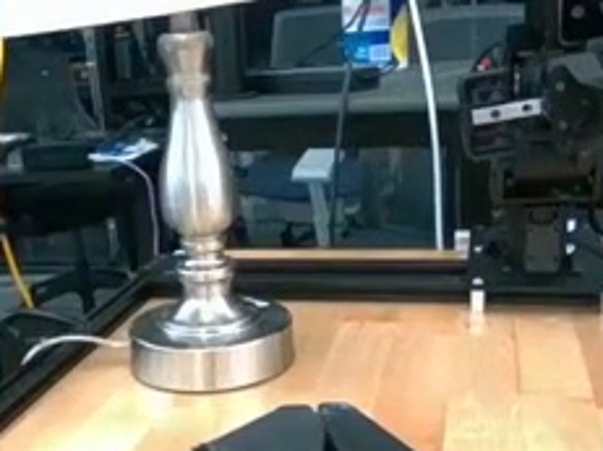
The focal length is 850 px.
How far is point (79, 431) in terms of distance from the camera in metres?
0.54

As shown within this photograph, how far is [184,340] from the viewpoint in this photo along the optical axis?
0.62 m

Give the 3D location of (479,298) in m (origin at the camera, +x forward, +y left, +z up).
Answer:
(0.741, -0.151, -0.064)

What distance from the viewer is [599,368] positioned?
2.005ft

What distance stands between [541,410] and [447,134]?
61.1 cm

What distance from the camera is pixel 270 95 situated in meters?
1.25

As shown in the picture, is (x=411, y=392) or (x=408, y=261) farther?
(x=408, y=261)

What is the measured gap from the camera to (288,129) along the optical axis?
1.17 metres

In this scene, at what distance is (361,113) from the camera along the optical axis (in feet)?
3.71

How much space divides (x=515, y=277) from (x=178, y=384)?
12.72 inches

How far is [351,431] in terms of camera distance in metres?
0.10

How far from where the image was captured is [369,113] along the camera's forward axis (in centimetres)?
112.9

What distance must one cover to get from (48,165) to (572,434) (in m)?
1.94

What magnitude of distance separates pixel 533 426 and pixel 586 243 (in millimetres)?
271

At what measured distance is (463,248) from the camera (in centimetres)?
87.6

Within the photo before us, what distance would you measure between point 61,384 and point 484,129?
35.8cm

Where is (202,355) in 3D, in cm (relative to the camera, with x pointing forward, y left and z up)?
(60.3, 7.3, -9.5)

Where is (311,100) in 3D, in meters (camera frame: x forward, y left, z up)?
(1.200, -0.011, 0.171)

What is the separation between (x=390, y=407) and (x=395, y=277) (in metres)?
0.25
